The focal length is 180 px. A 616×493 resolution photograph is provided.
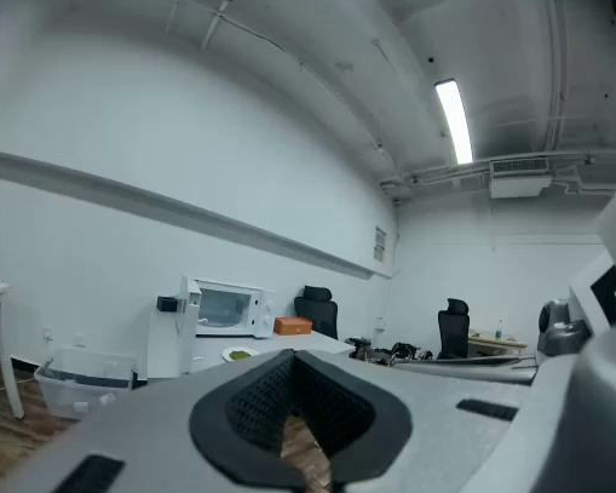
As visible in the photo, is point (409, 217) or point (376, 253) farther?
point (409, 217)

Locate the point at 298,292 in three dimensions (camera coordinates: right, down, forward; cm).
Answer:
(-10.4, 50.8, 197.5)

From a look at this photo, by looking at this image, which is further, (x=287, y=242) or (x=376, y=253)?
(x=376, y=253)

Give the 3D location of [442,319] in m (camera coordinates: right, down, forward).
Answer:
(1.484, 0.760, 1.684)

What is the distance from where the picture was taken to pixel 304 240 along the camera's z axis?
1881 millimetres

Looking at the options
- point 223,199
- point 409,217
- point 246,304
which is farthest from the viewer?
point 409,217

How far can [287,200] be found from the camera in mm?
1755

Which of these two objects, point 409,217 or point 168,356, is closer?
point 168,356

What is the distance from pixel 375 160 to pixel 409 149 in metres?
0.558

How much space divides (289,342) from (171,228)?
1.153 meters

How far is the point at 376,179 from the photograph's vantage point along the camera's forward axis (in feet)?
10.498

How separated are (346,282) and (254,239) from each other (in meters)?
1.541

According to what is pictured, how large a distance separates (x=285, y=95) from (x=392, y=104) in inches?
50.70

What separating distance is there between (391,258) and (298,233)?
2.418 m

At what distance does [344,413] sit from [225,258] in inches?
60.82

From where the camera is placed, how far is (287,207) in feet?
5.743

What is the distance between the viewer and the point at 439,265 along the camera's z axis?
2.943m

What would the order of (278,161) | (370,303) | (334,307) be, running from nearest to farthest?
(278,161) < (334,307) < (370,303)

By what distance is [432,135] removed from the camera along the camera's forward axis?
84.41 inches

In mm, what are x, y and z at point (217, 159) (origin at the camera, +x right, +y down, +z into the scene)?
(-701, -702, 1288)

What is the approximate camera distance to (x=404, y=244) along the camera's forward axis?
11.529 feet

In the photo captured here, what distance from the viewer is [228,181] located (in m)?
1.350

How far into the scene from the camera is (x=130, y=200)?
94.2 cm
